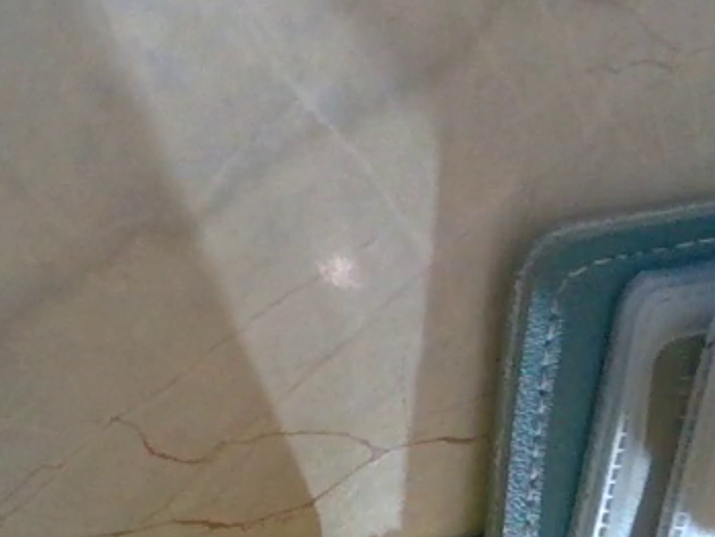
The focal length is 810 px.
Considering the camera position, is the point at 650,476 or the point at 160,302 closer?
the point at 160,302

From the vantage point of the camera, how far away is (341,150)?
0.225ft

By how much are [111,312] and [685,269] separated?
5.5cm

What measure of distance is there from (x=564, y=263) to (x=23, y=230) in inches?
1.90

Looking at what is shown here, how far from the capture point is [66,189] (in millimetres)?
61

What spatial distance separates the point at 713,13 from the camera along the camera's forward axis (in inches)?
3.03

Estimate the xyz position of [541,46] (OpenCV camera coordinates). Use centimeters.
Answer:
(1.6, -1.9, 7.2)

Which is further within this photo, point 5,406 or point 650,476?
point 650,476

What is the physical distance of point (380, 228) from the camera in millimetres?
73

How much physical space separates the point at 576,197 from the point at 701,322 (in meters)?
0.018

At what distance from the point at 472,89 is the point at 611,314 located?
0.088 ft

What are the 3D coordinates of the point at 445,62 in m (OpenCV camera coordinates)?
(0.007, -0.017, 0.069)

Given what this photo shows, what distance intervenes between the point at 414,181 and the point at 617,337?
0.026 metres

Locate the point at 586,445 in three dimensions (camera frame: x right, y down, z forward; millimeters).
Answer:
(25, 19, 87)

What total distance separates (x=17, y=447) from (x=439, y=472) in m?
0.045

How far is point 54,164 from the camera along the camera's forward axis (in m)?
0.060

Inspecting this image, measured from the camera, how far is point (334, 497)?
0.085 metres

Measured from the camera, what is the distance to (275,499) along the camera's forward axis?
0.270ft

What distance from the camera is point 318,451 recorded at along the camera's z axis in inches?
3.21

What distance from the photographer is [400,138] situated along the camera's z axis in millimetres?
70
